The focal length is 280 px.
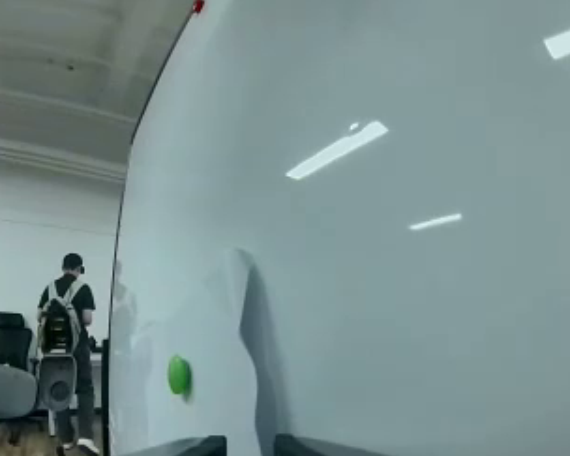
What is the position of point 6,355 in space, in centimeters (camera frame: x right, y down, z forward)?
(-237.3, 96.7, 156.5)

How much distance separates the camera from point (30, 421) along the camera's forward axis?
1.522m

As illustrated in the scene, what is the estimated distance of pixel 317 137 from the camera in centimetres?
11.8

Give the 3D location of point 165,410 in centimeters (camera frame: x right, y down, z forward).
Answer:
(-9.7, 14.8, 18.8)

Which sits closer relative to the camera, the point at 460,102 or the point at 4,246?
the point at 460,102

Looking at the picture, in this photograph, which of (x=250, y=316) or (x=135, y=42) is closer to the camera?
(x=250, y=316)

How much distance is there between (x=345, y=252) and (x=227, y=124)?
0.139 m

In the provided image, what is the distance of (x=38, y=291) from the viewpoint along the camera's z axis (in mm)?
1997

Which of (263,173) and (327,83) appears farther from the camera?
(263,173)

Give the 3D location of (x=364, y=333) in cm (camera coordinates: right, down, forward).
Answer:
(2.5, 3.1, 8.1)

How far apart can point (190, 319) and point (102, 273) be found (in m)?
2.847

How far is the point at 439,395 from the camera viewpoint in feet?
0.192

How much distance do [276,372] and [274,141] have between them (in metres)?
0.108

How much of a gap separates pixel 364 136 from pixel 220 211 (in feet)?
0.342

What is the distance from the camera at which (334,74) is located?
0.118 metres

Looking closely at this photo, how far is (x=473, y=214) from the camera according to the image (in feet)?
0.216

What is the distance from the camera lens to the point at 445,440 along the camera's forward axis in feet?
0.174

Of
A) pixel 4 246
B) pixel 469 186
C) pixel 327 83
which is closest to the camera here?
pixel 469 186

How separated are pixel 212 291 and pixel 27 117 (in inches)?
123.96

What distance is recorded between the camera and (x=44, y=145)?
6.925 feet

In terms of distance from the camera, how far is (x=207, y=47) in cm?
28.6

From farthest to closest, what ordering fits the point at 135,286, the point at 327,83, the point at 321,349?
1. the point at 135,286
2. the point at 327,83
3. the point at 321,349

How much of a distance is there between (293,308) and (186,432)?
5.21 inches
